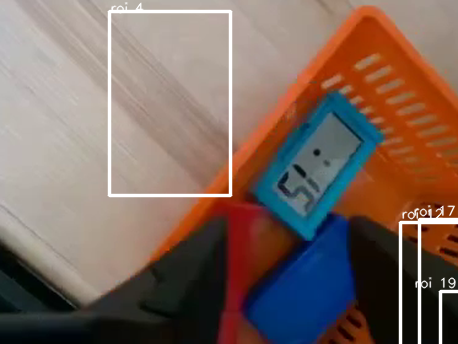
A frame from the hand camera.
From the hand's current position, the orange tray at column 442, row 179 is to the right.
